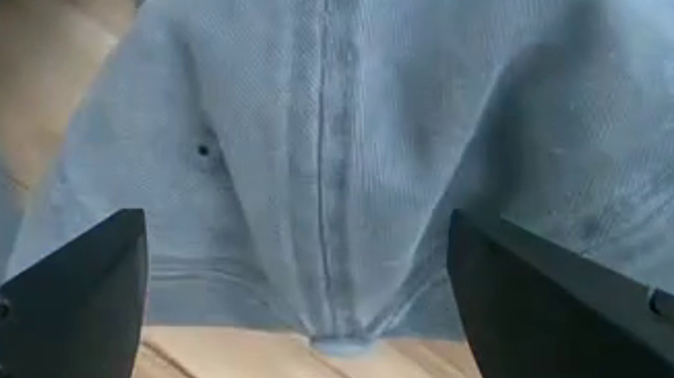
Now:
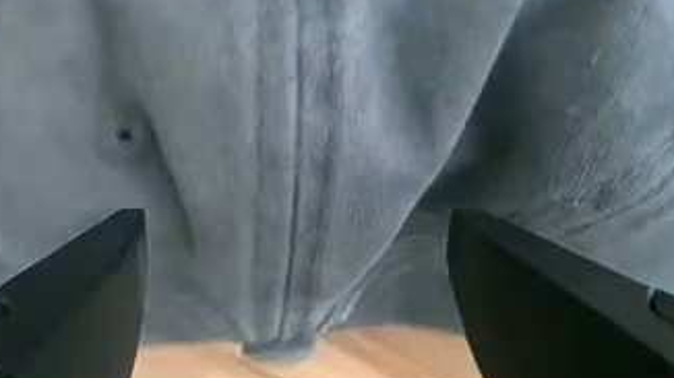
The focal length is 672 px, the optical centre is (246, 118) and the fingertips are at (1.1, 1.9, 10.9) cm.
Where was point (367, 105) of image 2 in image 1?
[374, 135]
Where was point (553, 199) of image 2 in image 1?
[549, 226]
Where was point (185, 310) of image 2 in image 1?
[260, 300]
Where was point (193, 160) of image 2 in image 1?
[246, 170]
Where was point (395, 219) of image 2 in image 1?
[409, 231]
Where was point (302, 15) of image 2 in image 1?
[326, 64]
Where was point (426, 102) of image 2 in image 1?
[424, 135]
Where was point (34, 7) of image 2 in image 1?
[142, 51]
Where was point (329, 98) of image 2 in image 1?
[344, 127]
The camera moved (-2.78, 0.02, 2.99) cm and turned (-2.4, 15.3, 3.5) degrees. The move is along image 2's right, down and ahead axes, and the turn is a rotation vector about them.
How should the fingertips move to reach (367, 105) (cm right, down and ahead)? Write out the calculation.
Same point in image 1: (374, 135)
Lens distortion: small
Without the rotation = (374, 135) rotated by (2.4, -15.3, -3.5) degrees = (193, 104)
Disparity in x = 193 - 367 = -174 px
Pixels from centre = 193 - 246 = -53 px
Depth = (focal length × move right - pixels from centre × move ahead) / disparity = (672 × (-2.78) - (-53) × 2.99) / (-174) = (-1868.16 - (-158.47)) / (-174) = -1709.69 / (-174) = 9.8 cm
Right of the camera = (x - centre x) × depth / focal length = (367 - 246) × 9.8 / 672 = 1.8 cm
Down from the camera = (y - centre y) × depth / focal length = (105 - 118) × 9.8 / 672 = -0.2 cm
Offset = (right, down, depth) - fingertips = (1.8, -0.2, 9.8) - (1.1, 1.9, 10.9) = (0.7, -2.1, -1.1) cm
Would the fingertips close on that exact spot? no
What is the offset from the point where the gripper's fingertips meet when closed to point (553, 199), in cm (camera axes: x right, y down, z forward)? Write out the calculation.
Same point in image 1: (549, 226)
Lens distortion: small
Without the rotation = (549, 226) rotated by (2.4, -15.3, -3.5) degrees = (356, 178)
Disparity in x = 356 - 553 = -197 px
Pixels from centre = 356 - 246 = 110 px
Depth = (focal length × move right - pixels from centre × move ahead) / disparity = (672 × (-2.78) - 110 × 2.99) / (-197) = (-1868.16 - 328.9) / (-197) = -2197.06 / (-197) = 11.2 cm
Right of the camera = (x - centre x) × depth / focal length = (553 - 246) × 11.2 / 672 = 5.1 cm
Down from the camera = (y - centre y) × depth / focal length = (199 - 118) × 11.2 / 672 = 1.3 cm
Offset = (right, down, depth) - fingertips = (5.1, 1.3, 11.2) - (1.1, 1.9, 10.9) = (4.0, -0.6, 0.3) cm
Would the fingertips close on that exact spot? maybe
